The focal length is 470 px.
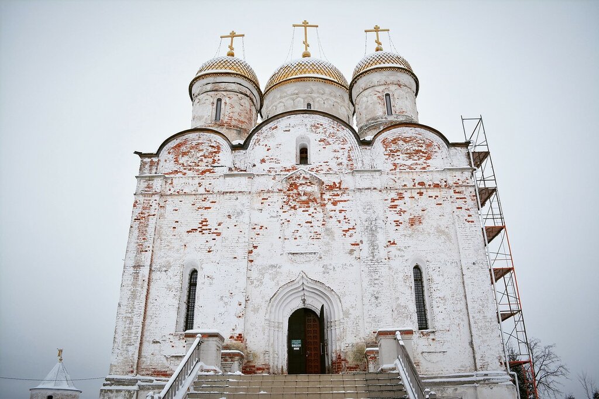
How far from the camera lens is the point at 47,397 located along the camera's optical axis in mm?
21828

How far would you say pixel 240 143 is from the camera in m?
13.3

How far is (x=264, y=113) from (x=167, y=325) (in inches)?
363

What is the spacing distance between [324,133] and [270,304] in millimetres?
5115

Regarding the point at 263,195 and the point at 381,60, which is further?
the point at 381,60

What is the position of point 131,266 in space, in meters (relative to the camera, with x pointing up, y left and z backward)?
(-1.67, 4.19, -11.59)

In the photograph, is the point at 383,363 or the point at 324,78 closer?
the point at 383,363

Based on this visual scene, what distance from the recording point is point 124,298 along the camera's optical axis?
36.8 ft

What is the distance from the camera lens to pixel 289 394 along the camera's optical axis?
8188mm

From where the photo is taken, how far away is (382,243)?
1152 cm

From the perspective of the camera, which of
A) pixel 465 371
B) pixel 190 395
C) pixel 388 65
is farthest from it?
pixel 388 65

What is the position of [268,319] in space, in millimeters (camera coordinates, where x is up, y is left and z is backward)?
(-2809, 721, -10930)

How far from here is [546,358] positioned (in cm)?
2586

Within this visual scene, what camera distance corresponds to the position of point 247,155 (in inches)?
513

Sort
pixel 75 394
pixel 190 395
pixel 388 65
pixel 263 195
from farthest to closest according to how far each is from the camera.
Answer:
1. pixel 75 394
2. pixel 388 65
3. pixel 263 195
4. pixel 190 395

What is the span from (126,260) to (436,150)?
8714 mm

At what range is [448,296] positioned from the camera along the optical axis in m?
11.0

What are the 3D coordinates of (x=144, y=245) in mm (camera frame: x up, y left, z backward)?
(-1165, 3925, -11805)

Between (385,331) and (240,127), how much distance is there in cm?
908

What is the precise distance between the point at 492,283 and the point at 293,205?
5257 millimetres

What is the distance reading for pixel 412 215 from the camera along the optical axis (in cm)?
1192

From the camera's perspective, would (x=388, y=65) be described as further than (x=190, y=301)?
Yes

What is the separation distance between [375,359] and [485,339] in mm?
2657
